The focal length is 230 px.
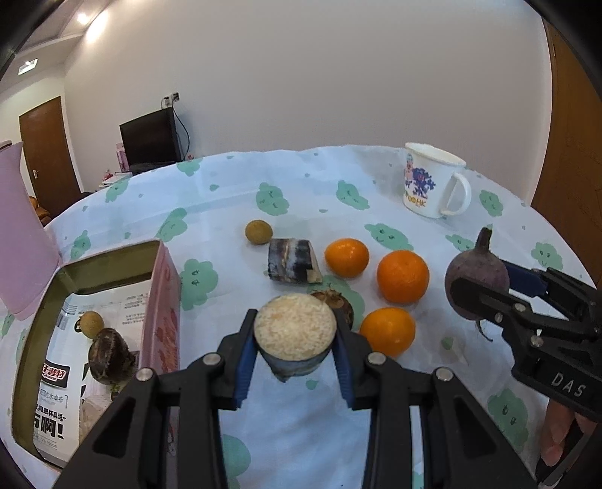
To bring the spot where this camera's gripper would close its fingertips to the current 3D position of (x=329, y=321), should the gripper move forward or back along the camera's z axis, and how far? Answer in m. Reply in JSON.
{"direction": "back", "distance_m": 0.033}

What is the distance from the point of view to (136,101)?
1.308 m

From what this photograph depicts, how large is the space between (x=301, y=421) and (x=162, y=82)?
205.4 centimetres

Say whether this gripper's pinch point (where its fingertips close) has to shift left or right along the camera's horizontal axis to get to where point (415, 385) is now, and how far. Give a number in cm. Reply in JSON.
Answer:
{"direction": "right", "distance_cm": 4.3}

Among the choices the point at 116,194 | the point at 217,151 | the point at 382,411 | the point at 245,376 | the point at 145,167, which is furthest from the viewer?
the point at 145,167

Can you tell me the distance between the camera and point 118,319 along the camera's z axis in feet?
0.528

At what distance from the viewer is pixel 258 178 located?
0.326 m

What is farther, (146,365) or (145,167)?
(145,167)

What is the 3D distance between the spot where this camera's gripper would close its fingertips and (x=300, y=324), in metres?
0.035

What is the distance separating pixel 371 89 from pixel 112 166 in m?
2.703

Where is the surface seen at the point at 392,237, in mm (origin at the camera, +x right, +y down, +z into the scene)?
(116, -24, 258)

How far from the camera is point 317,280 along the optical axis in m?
0.196

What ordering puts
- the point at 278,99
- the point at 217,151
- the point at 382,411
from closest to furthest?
the point at 382,411 < the point at 278,99 < the point at 217,151

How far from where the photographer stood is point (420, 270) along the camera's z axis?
167mm

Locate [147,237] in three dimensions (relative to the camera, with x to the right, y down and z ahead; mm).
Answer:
(-200, -27, 265)

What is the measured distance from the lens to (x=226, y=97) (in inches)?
45.39

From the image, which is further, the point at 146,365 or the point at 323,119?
the point at 323,119

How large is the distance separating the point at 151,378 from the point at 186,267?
6.77 inches

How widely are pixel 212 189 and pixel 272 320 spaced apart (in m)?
0.270

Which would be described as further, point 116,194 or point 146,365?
point 116,194

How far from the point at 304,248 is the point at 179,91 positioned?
1781 mm

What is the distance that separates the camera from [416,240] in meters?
0.254

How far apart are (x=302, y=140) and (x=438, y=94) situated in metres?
0.816

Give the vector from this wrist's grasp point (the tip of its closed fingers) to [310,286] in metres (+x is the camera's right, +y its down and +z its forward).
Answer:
(0.014, -0.010, 0.069)

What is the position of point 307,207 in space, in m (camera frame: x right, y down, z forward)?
(0.017, -0.069, 0.312)

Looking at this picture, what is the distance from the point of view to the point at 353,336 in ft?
0.300

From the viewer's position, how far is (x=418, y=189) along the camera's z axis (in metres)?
0.285
